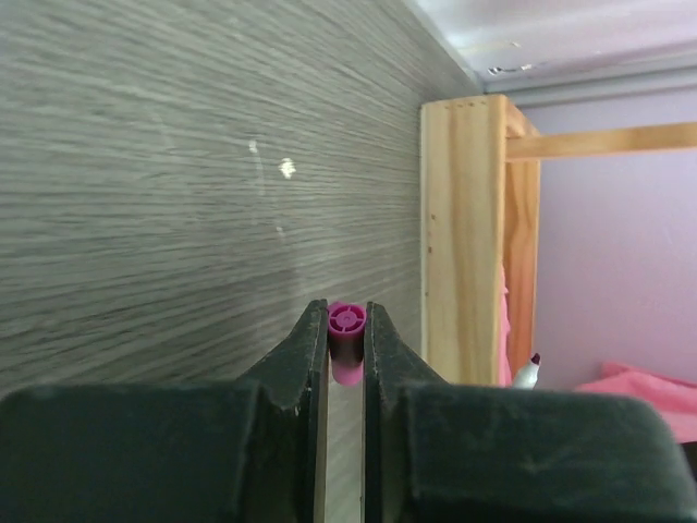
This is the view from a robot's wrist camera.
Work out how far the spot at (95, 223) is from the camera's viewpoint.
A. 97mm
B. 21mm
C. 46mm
A
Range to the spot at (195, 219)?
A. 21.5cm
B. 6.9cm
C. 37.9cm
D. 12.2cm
D
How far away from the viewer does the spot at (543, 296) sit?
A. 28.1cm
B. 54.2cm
B
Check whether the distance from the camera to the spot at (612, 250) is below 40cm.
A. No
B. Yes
A
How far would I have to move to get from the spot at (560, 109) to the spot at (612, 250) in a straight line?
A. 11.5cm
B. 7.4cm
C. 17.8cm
C
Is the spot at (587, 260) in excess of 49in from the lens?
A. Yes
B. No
B
